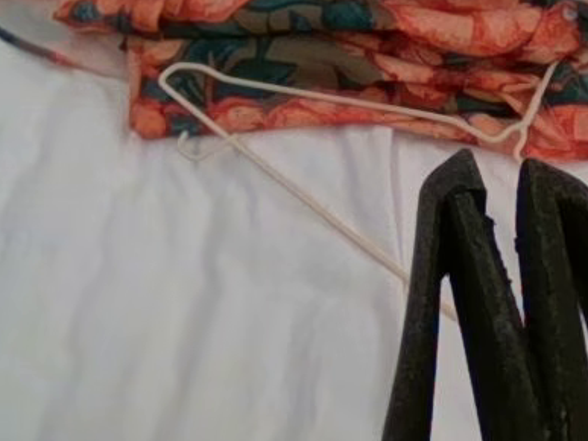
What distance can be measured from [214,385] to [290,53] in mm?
211

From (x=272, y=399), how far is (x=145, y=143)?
190 millimetres

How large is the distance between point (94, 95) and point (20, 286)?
13.8cm

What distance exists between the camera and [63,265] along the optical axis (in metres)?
0.609

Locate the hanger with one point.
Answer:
(327, 98)

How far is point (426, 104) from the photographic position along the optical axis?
615mm

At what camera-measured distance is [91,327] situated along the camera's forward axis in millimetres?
589

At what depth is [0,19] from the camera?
2.272 feet

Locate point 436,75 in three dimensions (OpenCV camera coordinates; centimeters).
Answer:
(9.1, -9.2, 61.3)

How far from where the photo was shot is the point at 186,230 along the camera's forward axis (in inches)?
24.06

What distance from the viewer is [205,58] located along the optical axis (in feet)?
2.103

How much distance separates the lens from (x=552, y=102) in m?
0.613

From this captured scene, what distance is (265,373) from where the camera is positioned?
566 millimetres

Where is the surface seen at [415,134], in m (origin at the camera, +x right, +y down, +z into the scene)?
(0.079, -0.055, 0.622)

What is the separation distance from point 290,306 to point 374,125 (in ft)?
0.427
